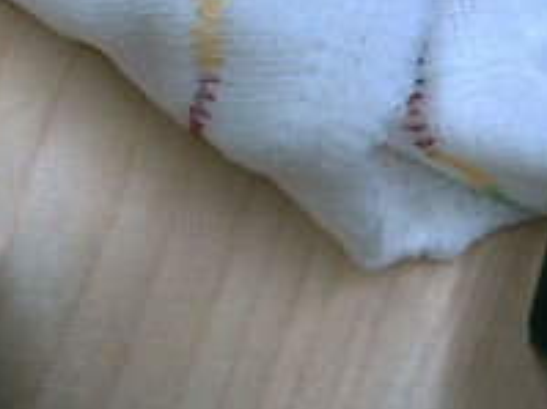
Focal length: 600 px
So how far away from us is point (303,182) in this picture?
Maybe 7.9 cm.

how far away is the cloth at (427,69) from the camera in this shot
Somewhere near 8.8 cm.

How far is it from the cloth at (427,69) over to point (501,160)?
Somewhere around 1.6 cm.

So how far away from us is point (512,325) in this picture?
I'd estimate 10.0 cm.

